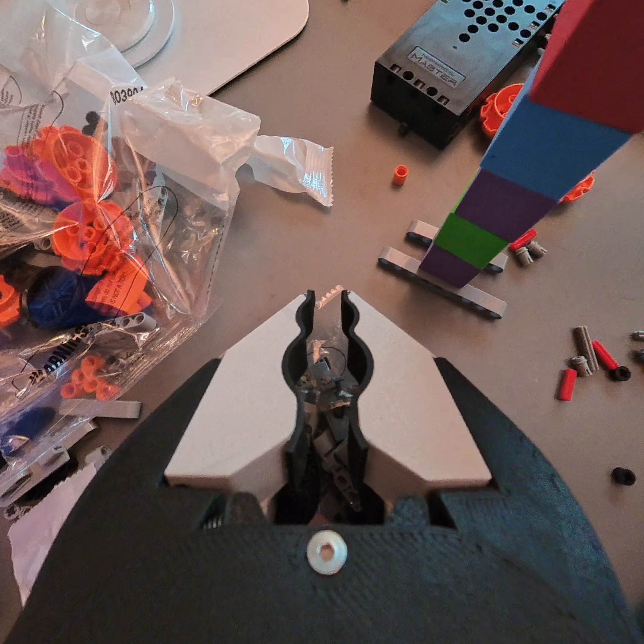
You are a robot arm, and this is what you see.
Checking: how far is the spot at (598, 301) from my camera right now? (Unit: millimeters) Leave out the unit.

169

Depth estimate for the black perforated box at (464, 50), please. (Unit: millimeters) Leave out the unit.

180

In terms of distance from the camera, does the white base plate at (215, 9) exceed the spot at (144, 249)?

Yes.

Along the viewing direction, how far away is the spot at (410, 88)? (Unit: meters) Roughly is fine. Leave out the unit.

0.18

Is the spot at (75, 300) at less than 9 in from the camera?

Yes.

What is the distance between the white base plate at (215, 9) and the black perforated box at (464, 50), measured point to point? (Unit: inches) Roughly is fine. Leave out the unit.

6

